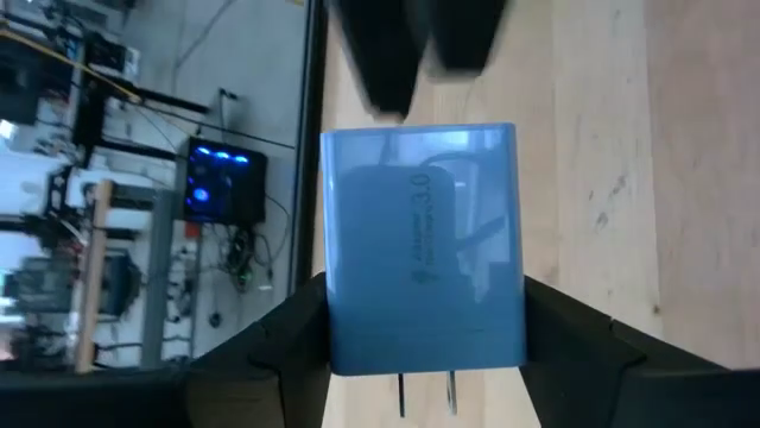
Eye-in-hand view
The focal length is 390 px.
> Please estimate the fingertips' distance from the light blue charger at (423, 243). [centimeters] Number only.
2.7
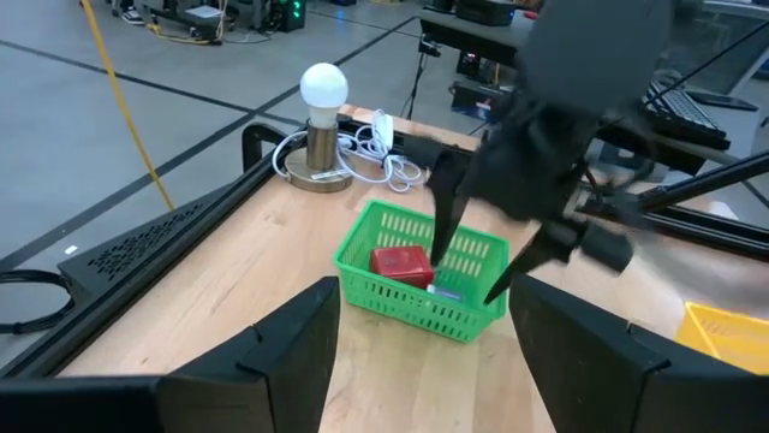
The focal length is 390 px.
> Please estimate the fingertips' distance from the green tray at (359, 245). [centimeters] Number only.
28.7
